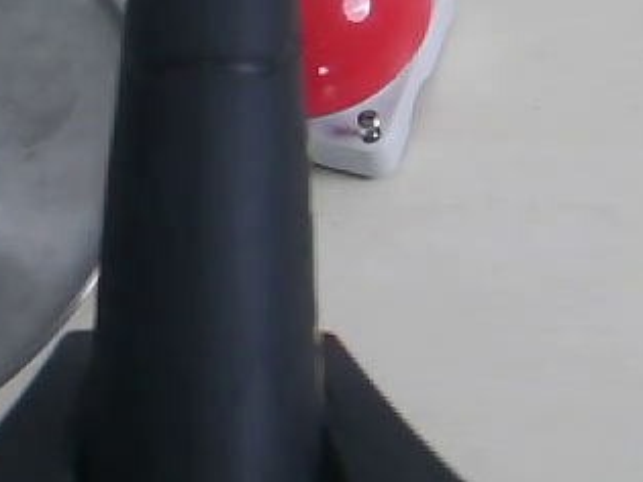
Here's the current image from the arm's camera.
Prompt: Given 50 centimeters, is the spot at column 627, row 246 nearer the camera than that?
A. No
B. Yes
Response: B

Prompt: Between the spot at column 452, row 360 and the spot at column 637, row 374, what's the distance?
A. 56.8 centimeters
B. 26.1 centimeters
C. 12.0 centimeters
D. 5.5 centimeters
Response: D

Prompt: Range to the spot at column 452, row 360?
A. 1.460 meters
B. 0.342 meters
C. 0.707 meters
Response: B

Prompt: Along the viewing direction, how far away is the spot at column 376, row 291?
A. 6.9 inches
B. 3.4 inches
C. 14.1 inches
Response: C

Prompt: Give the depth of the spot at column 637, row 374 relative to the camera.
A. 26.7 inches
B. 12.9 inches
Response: B

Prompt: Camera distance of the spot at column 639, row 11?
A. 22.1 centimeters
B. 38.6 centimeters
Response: B

